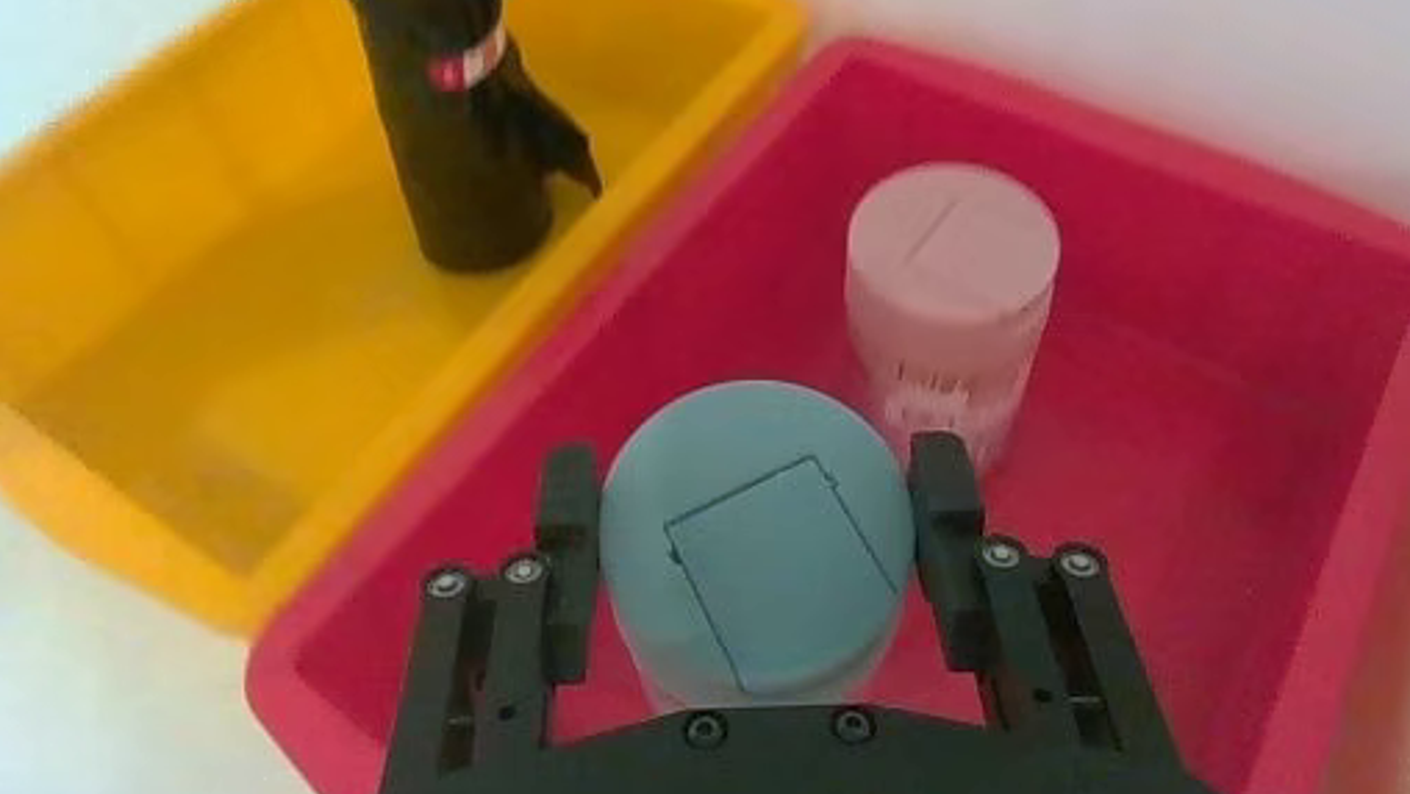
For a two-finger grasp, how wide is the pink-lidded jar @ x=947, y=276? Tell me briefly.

Approximately 4.9 centimetres.

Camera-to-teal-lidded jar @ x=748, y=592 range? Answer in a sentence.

I'd say 15.7 centimetres.

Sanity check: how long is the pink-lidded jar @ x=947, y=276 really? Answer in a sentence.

It measures roughly 7.2 centimetres.

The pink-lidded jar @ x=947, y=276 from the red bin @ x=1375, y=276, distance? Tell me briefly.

Estimated: 11.5 centimetres.

